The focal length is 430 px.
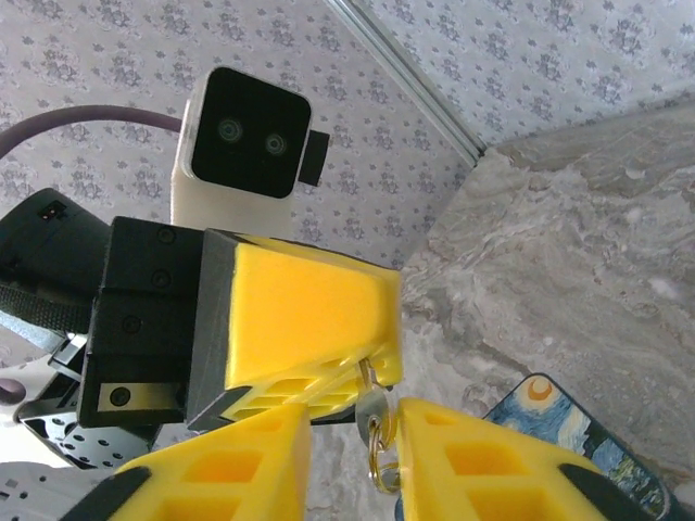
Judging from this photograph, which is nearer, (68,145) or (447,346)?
(447,346)

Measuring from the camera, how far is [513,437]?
7.1 centimetres

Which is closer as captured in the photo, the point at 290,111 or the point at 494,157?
the point at 290,111

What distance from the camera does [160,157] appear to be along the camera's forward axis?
67.8 centimetres

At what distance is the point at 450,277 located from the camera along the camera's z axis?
2.137 feet

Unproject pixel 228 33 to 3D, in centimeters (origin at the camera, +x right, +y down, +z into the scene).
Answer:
(-20.1, -38.0, 70.2)

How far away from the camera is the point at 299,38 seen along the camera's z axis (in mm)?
747

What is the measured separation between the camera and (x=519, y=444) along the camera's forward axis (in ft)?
0.226

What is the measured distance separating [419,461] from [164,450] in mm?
42

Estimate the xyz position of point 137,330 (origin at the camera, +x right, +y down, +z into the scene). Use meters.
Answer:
(-0.069, 0.023, 0.138)

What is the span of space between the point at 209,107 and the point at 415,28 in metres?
0.699

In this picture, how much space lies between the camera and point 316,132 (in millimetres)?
178

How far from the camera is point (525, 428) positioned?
31.6 cm

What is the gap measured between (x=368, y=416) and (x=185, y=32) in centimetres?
75.9

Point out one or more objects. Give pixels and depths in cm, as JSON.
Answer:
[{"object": "small silver key", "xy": [371, 410], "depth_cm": 9.1}]

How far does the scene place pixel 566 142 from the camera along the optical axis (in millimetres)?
644

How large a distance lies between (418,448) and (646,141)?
602 mm
